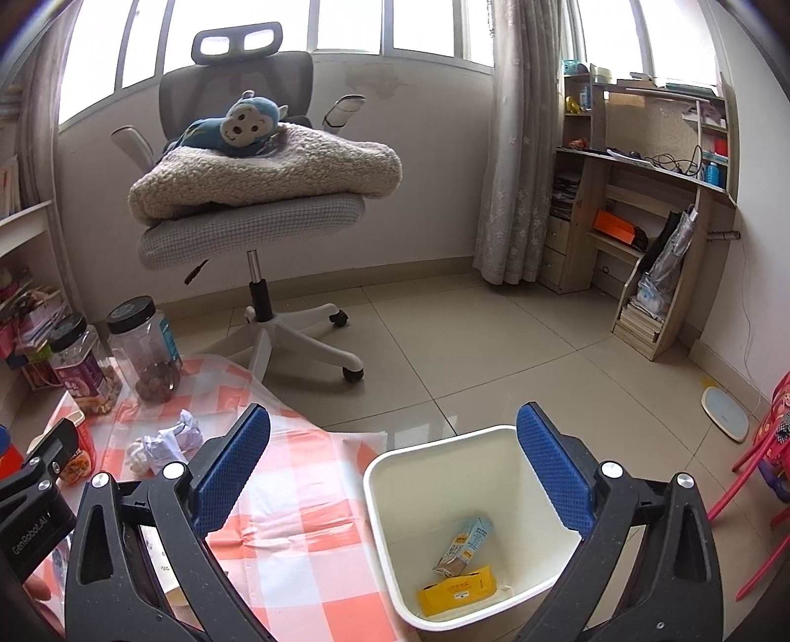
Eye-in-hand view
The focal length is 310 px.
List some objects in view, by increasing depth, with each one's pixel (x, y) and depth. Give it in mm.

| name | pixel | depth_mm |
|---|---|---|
| crumpled white paper | [179, 442] | 290 |
| clear plastic jar | [142, 343] | 343 |
| white trash bin | [418, 498] | 394 |
| gray office chair | [203, 245] | 418 |
| snack wrapper | [473, 534] | 422 |
| blue plush toy | [245, 131] | 436 |
| beige fleece blanket | [298, 161] | 467 |
| gray curtain | [516, 195] | 1142 |
| orange box | [605, 222] | 1165 |
| wooden desk | [571, 249] | 1260 |

